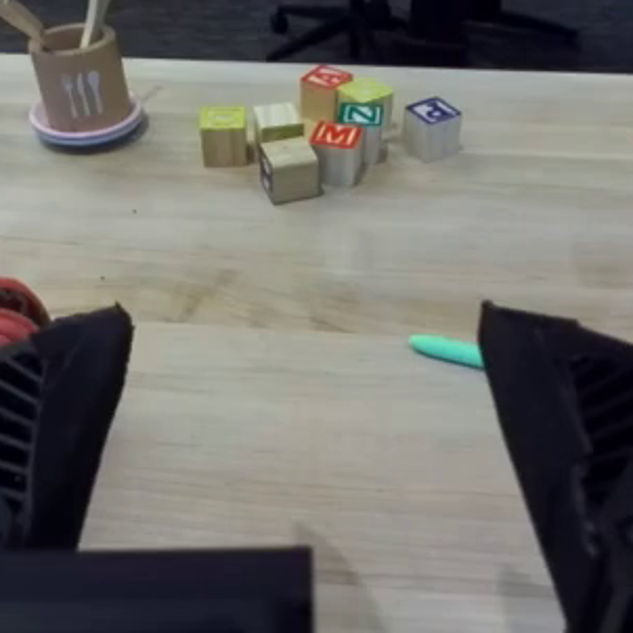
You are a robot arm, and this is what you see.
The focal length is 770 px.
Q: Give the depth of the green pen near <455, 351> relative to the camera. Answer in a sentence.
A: The camera is 15.1 in from the green pen near <455, 351>.
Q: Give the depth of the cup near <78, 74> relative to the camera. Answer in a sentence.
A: The camera is 19.9 in from the cup near <78, 74>.
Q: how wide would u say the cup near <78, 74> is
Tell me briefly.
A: 2.2 in, roughly.
